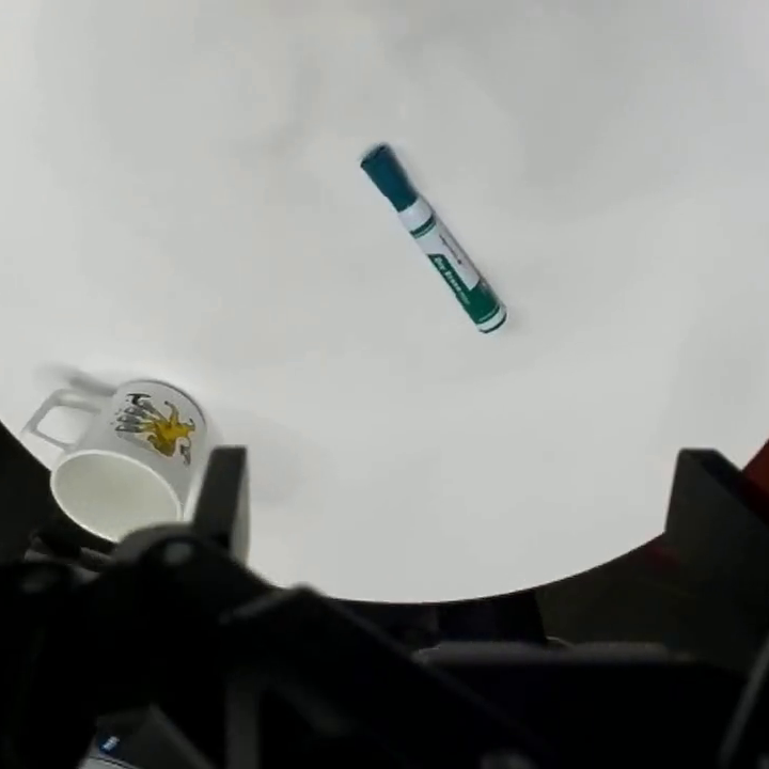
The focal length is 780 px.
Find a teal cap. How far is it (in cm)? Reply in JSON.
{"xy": [381, 167], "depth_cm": 44.2}
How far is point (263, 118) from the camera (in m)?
0.44
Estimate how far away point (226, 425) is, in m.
0.60
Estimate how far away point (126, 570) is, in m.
0.11
